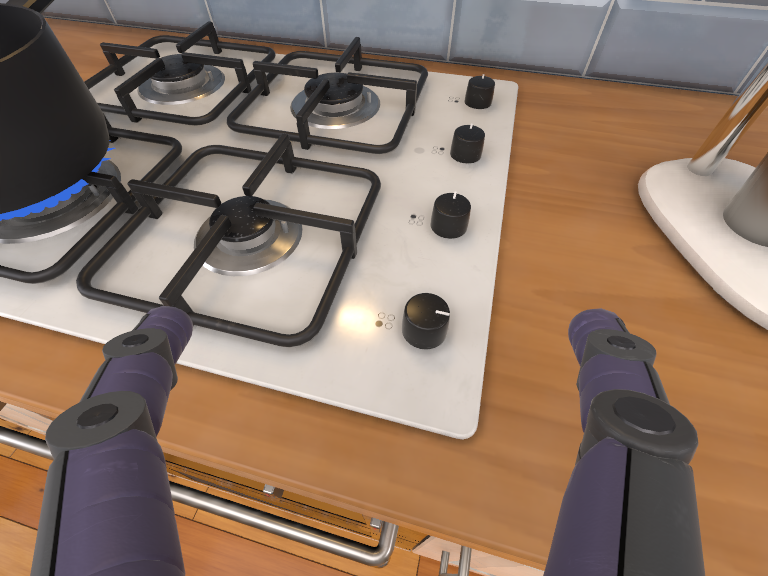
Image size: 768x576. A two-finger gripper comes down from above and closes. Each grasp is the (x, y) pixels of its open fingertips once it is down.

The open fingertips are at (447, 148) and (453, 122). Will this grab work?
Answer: No

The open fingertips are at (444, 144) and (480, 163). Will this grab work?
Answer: Yes

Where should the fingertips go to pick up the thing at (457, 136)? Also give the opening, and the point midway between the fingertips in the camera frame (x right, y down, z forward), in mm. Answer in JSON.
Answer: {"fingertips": [[442, 147], [490, 154]], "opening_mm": 55, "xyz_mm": [93, -156, 433]}

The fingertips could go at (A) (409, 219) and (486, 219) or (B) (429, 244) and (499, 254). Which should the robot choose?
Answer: A

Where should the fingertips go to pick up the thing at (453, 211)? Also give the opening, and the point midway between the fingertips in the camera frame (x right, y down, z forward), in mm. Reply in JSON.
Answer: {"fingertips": [[420, 218], [479, 226]], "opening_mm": 56, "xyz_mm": [62, -62, 364]}

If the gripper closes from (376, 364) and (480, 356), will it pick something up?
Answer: No

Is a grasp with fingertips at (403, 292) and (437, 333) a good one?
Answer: No

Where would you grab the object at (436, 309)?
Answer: [[389, 321], [461, 333]]

